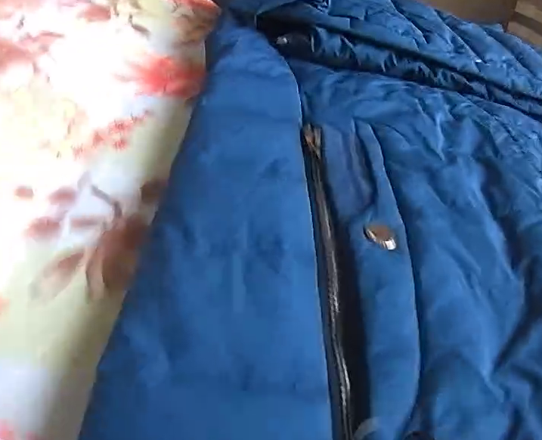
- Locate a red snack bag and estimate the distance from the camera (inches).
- no red snack bag visible
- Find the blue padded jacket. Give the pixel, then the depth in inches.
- (472, 283), 6 inches
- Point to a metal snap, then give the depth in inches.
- (382, 236), 7 inches
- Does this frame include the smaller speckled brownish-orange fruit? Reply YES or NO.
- NO
